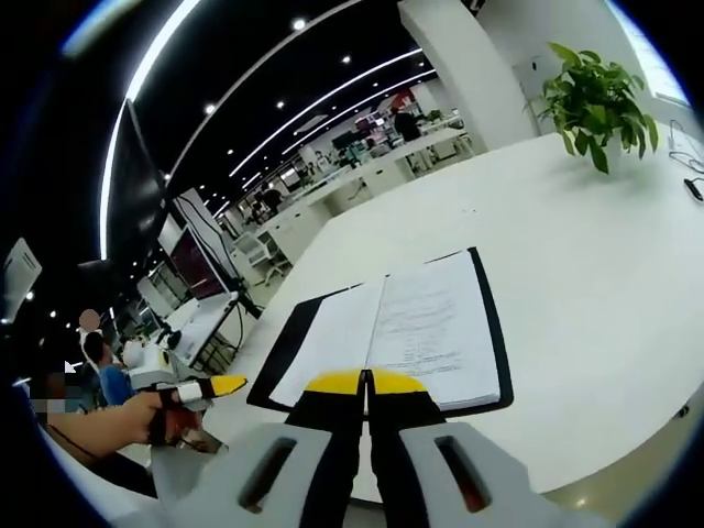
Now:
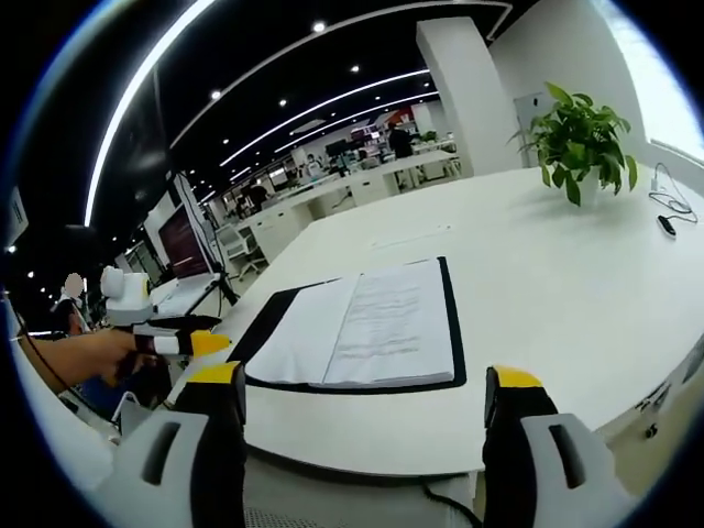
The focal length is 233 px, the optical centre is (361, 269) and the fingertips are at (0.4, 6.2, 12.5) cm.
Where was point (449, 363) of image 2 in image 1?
[494, 381]
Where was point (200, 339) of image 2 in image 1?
[220, 381]
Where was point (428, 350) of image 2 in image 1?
[470, 367]
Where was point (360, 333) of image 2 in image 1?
[392, 350]
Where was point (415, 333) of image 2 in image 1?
[453, 347]
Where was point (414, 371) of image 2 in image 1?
[457, 395]
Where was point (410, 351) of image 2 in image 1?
[450, 369]
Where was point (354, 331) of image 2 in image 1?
[385, 348]
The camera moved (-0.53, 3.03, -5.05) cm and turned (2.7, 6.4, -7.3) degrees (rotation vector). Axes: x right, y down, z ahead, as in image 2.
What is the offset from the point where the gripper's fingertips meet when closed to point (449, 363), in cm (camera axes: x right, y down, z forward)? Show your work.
In image 1: (494, 381)
Lens distortion: too large to triangulate
Estimated depth ~ 26.1 cm
Right of the camera ~ 11.1 cm
Down from the camera ~ 11.9 cm
Offset = (right, down, depth) - fingertips = (11.1, 11.9, 26.1) - (0.4, 6.2, 12.5) = (10.7, 5.7, 13.6) cm
If I closed now, would that point be between the fingertips? no
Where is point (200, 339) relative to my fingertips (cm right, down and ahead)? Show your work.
In image 1: (220, 381)
Lens distortion: too large to triangulate
Estimated depth ~ 22.3 cm
Right of the camera ~ -19.4 cm
Down from the camera ~ 8.5 cm
Offset = (right, down, depth) - fingertips = (-19.4, 8.5, 22.3) - (0.4, 6.2, 12.5) = (-19.8, 2.3, 9.8) cm
If I closed now, would that point be between the fingertips? no
